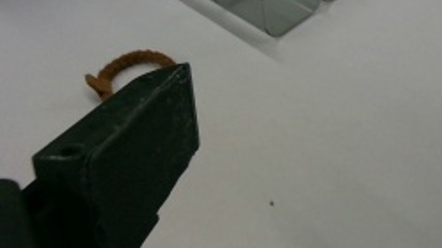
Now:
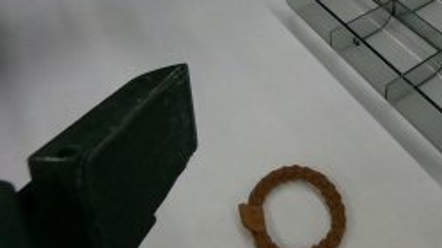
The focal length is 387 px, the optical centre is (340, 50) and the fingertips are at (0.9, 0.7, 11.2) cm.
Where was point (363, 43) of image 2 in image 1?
out of view
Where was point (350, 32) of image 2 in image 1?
out of view
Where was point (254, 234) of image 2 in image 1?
[101, 94]
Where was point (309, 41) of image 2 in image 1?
out of view
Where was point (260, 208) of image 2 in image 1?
[108, 82]
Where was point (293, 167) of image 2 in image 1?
[139, 51]
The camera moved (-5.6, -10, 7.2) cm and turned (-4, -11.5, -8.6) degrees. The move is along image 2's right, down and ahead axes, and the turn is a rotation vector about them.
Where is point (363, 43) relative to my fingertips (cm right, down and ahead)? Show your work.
Match in image 1: out of view, so can't triangulate
Depth by eye ≈ 23.4 cm
Right of the camera = (x − centre x) × depth ÷ focal length = (363 − 340) × 23.4 ÷ 387 = 1.4 cm
Down from the camera = (y − centre y) × depth ÷ focal length = (43 − 50) × 23.4 ÷ 387 = -0.4 cm
From the fingertips = (right, down, depth) − fingertips = (1.4, -0.4, 23.4) − (0.9, 0.7, 11.2) = (0.5, -1.1, 12.2) cm
Between the fingers? no
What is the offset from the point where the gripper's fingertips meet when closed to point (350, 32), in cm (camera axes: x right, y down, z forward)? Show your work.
Match in image 1: out of view, so can't triangulate
Depth by eye ≈ 24.1 cm
Right of the camera = (x − centre x) × depth ÷ focal length = (350 − 340) × 24.1 ÷ 387 = 0.6 cm
Down from the camera = (y − centre y) × depth ÷ focal length = (32 − 50) × 24.1 ÷ 387 = -1.1 cm
From the fingertips = (right, down, depth) − fingertips = (0.6, -1.1, 24.1) − (0.9, 0.7, 11.2) = (-0.3, -1.8, 12.9) cm
Between the fingers? no
